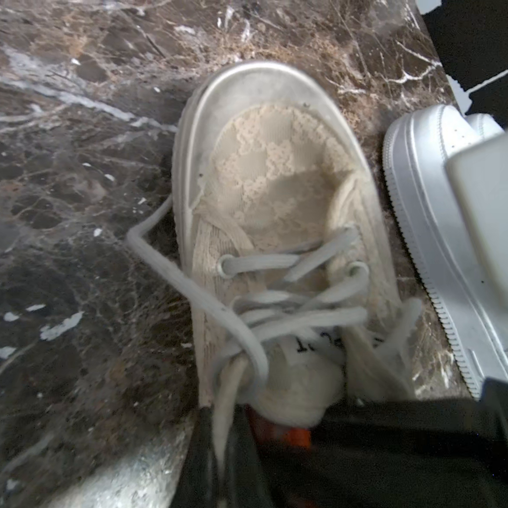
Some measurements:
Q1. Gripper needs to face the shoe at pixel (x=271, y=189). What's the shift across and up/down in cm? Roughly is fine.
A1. 3 right, 5 up

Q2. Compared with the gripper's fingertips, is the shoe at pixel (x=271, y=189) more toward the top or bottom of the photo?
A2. top

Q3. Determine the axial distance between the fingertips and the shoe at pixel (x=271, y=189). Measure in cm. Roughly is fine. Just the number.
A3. 7

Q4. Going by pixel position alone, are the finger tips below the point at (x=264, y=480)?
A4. no

